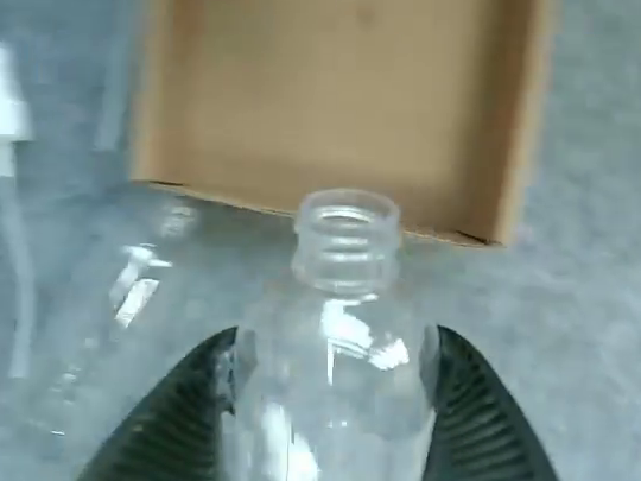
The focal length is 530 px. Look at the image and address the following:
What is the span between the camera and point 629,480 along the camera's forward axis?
0.855ft

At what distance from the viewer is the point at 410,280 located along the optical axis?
257 millimetres

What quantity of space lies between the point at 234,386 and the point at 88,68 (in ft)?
0.658

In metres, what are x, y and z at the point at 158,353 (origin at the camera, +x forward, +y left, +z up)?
(0.263, 0.078, -0.054)

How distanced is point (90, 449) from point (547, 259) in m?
0.240

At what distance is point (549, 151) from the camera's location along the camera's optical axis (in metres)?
0.250

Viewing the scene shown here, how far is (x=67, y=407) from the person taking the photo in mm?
266

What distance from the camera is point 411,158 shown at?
0.250 metres

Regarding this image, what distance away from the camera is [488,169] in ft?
0.803

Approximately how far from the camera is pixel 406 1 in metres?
0.243

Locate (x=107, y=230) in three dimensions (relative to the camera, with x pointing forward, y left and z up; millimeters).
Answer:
(259, 100, 4)

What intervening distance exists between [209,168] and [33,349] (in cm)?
12.2

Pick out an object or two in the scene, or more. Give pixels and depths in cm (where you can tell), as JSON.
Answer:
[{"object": "clear bottle", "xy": [337, 303]}, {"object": "cardboard box", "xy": [337, 76], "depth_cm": 24.7}]

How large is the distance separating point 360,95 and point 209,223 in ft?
0.305

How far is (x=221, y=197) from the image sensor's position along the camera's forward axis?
0.224 metres
